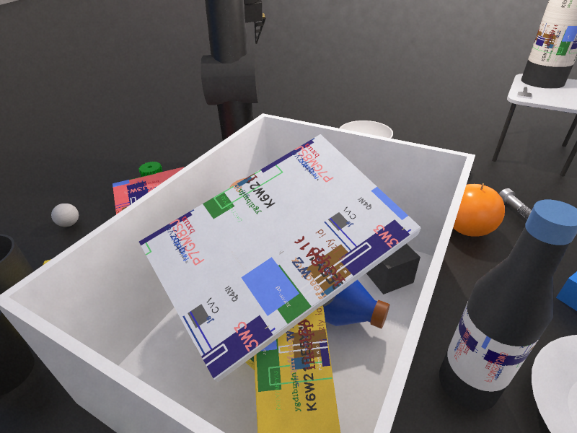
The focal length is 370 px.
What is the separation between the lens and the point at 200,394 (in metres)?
0.393

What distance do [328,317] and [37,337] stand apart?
0.280 metres

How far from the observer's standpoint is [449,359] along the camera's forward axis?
0.372 meters

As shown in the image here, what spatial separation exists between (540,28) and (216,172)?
2.165 feet

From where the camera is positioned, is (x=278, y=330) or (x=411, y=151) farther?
(x=411, y=151)

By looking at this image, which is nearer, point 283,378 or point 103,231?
point 283,378

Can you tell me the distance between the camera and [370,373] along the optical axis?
405 mm

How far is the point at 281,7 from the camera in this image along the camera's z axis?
7.451 feet

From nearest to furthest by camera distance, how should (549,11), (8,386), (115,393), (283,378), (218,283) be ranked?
(115,393) < (283,378) < (218,283) < (8,386) < (549,11)

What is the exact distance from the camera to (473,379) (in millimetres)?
347

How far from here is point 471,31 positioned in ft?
5.368

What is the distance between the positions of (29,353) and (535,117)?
111.2cm

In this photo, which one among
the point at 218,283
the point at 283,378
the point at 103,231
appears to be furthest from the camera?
the point at 103,231

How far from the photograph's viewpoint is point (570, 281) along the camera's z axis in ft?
1.502

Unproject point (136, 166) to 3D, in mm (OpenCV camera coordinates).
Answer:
(-324, -107, 787)

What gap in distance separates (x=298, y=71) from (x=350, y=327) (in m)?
1.034

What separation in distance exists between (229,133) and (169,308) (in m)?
0.344

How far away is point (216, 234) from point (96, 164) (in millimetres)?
580

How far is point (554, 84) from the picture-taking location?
27.56 inches

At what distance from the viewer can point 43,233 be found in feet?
2.030

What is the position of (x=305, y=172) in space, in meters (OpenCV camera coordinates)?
(0.017, -0.045, 0.380)

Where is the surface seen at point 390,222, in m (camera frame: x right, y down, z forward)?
(0.095, 0.006, 0.342)
